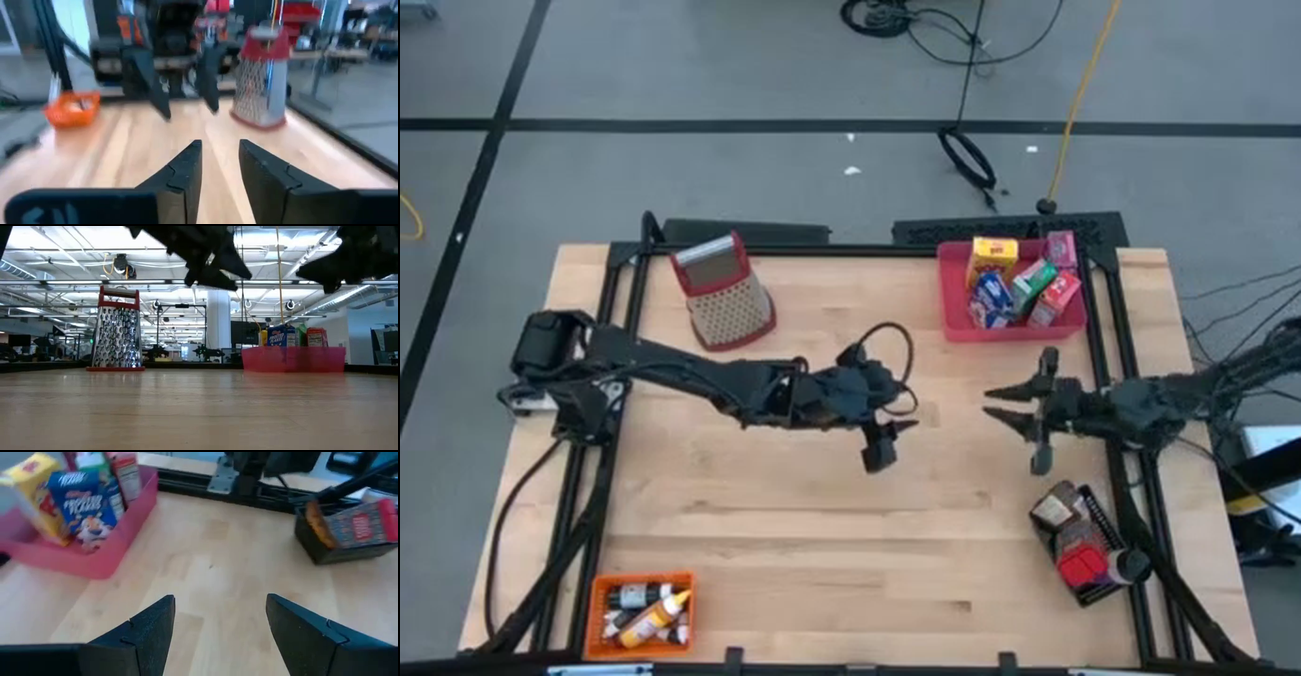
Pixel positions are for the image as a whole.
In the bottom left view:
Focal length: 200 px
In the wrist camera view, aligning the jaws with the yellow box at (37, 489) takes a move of 9.7 inches to the left and 2.4 inches up.
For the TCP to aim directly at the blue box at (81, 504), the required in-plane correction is 7.0 inches to the left and 1.6 inches up.
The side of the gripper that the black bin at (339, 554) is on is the right.
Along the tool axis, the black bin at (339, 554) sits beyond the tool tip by 8.0 inches.
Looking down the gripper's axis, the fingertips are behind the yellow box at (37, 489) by 8.3 inches.
